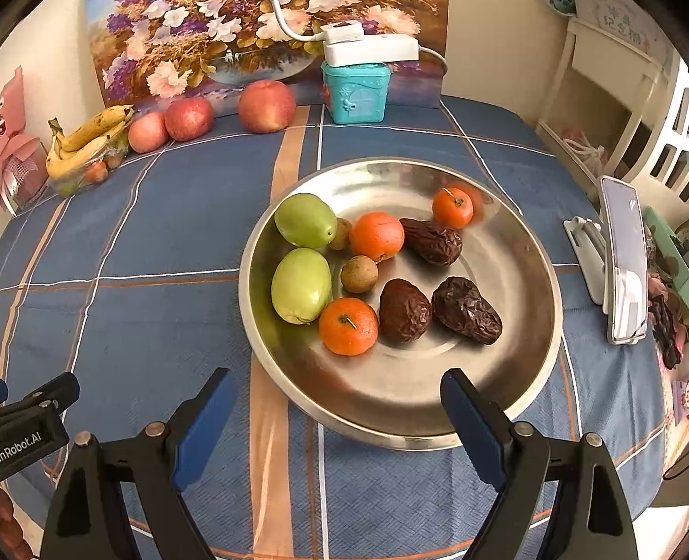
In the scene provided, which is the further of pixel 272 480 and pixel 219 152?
pixel 219 152

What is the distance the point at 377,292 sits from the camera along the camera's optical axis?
0.656ft

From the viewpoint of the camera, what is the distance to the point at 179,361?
17.1cm

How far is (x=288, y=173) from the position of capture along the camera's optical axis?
262mm

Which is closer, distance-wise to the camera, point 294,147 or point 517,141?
point 294,147

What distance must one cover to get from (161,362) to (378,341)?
16.0 centimetres

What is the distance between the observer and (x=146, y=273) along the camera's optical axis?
210mm

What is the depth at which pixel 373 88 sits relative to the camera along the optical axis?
291 millimetres

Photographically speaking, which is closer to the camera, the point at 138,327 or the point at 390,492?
the point at 390,492

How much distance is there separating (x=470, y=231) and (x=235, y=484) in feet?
0.871

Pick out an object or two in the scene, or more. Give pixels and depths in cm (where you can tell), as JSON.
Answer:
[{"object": "bananas", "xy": [89, 138]}, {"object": "silver plate", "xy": [512, 264], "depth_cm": 20.4}, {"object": "flower painting", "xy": [246, 30]}]

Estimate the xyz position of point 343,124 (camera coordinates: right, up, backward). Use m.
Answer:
(0.000, 0.206, -0.331)

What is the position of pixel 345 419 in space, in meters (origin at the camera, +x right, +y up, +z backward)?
(0.001, -0.069, -0.126)

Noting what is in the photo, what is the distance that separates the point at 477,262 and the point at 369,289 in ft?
0.326

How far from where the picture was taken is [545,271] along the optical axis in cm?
17.6

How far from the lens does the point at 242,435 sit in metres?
0.147

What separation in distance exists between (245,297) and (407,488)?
0.153 m

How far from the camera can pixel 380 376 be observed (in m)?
0.169
